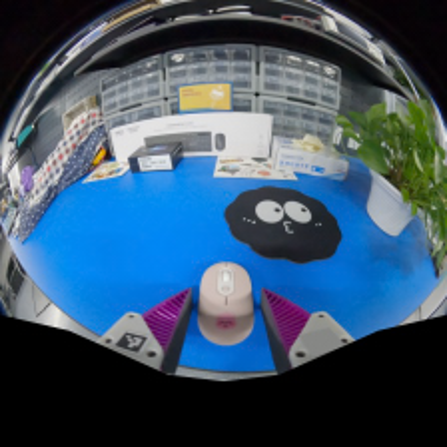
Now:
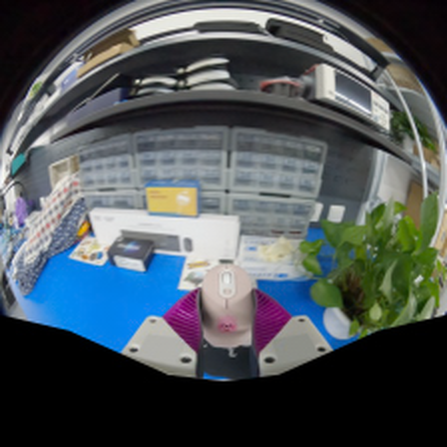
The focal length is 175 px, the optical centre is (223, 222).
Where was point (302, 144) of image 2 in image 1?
[320, 64]
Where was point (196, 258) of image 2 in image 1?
[228, 155]
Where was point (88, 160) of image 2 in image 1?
[112, 86]
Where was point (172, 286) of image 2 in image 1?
[206, 176]
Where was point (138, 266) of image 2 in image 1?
[166, 163]
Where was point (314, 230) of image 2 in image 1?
hidden
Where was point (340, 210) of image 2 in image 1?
hidden
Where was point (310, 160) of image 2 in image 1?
[328, 78]
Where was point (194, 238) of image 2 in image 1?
[227, 134]
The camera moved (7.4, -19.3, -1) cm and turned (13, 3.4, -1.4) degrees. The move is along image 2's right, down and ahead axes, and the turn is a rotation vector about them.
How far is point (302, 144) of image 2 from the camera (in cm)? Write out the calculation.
Match in image 1: (320, 64)
Lens distortion: too large to triangulate
Estimated depth ~ 41.8 cm
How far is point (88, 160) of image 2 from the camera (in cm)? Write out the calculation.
Match in image 1: (112, 86)
Lens distortion: too large to triangulate
Estimated depth ~ 47.0 cm
